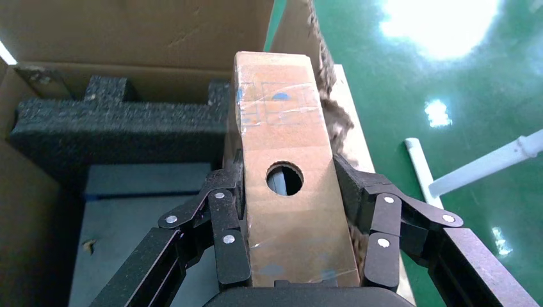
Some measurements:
How much further from the camera does the black foam block @ (116, 134) appear to be than the small cardboard box @ (284, 160)?
=> around 15.5 cm
Between the spot at (88, 27) and the spot at (71, 217), which is further from where the shot was taken?
=> the spot at (71, 217)
Would you say the spot at (364, 34) is behind the spot at (70, 154), depth-wise, from the camera's view?
=> yes
The spot at (129, 184) vs the spot at (300, 258), which is nearer the lens?
=> the spot at (300, 258)
